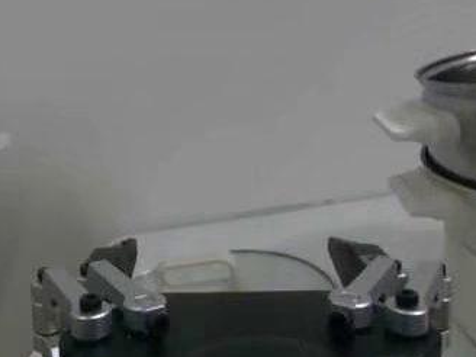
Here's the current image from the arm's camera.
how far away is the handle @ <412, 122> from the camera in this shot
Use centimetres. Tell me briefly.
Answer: The range from the camera to the handle @ <412, 122> is 34.1 centimetres.
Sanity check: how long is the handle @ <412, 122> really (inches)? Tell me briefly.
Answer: Measured along its longest side, the handle @ <412, 122> is about 2.5 inches.
